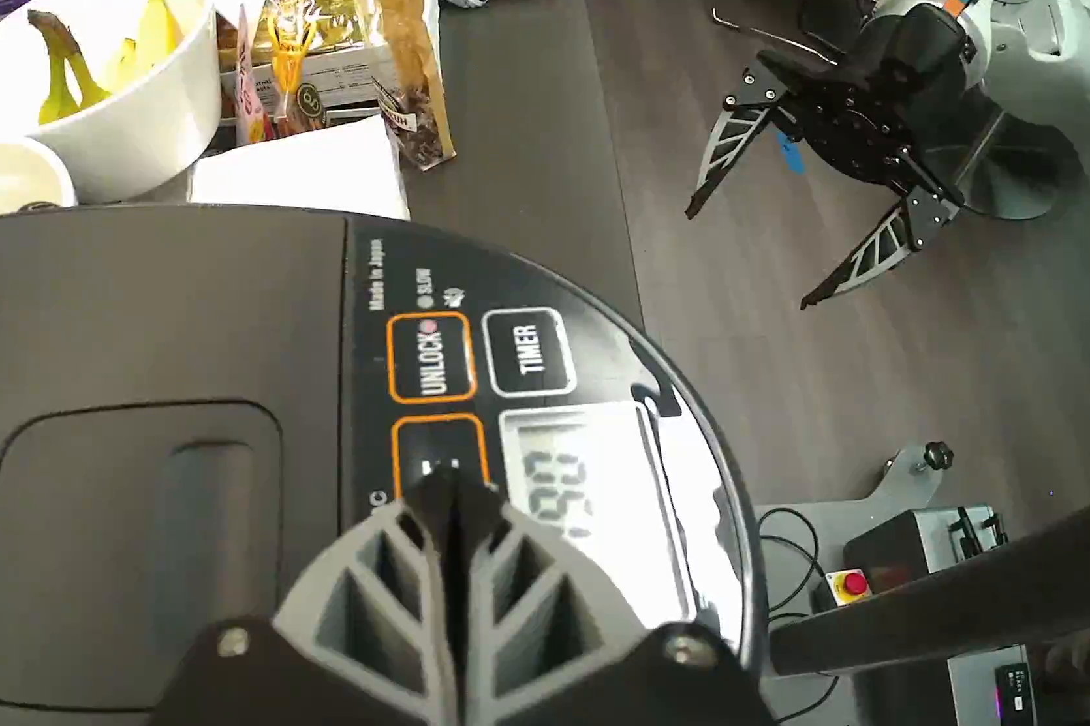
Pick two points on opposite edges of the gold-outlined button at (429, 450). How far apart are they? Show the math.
Actual size ~ 1.8 cm
Endpoints: (394, 456), (485, 442)
Size in the image = sqrt((485 - 394)**2 + (456 - 442)**2) = 92 px
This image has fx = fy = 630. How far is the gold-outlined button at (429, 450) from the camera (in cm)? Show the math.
Depth = focal length * actual size / size in the image = 630 * 1.8 / 92 = 12.3 cm
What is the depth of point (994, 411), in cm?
134.3
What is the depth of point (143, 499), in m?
0.116
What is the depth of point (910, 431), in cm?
133.3
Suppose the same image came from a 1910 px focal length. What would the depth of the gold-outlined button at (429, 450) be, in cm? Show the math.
Depth = focal length * actual size / size in the image = 1910 * 1.8 / 92 = 37.4 cm
